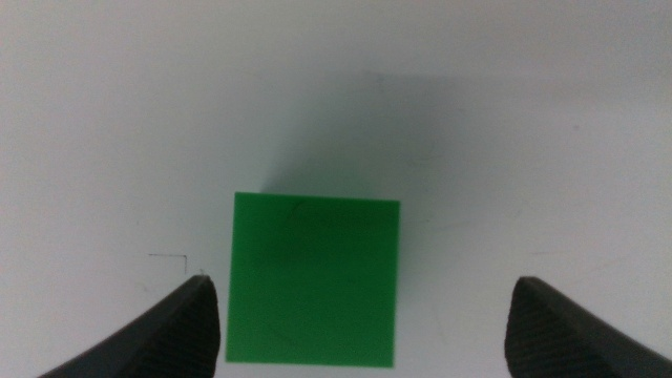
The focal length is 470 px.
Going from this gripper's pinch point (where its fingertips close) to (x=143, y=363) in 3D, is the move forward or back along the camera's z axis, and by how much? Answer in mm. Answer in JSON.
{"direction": "back", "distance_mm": 41}

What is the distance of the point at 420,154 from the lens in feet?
0.620

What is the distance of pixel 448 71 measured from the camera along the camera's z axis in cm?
19.0

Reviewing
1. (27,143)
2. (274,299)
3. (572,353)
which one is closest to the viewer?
(572,353)

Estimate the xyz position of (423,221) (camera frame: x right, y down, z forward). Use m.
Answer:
(0.035, 0.013, 0.189)

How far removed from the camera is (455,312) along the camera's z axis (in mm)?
189

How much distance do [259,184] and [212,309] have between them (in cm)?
7.8

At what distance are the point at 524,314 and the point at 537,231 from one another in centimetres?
9.2

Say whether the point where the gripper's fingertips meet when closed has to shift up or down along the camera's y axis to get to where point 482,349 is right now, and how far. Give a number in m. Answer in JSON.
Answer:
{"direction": "down", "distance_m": 0.032}

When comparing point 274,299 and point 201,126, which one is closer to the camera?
point 274,299

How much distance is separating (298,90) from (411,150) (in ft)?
0.164

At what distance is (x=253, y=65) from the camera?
0.184 meters

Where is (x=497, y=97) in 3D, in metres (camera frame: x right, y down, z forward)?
(0.064, -0.036, 0.191)

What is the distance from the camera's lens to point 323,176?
0.186m

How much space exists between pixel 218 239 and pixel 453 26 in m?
0.125

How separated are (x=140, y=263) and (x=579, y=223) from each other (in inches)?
6.82

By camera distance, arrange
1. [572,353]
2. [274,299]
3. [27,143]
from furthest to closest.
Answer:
[27,143] > [274,299] > [572,353]

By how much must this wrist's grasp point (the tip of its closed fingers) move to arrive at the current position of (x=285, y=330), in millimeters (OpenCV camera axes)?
(-22, 11, 24)

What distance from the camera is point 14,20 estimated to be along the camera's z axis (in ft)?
0.583

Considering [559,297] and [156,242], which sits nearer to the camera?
[559,297]

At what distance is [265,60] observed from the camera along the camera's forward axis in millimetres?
184

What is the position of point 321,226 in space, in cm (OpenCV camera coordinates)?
(-0.4, 1.2, 14.3)

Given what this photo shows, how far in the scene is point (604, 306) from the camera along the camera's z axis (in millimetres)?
192

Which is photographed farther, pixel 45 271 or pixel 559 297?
pixel 45 271

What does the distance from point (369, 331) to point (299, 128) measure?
82 millimetres

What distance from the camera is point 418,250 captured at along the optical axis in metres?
0.189

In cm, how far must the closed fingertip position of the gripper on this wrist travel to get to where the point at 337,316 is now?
2.7
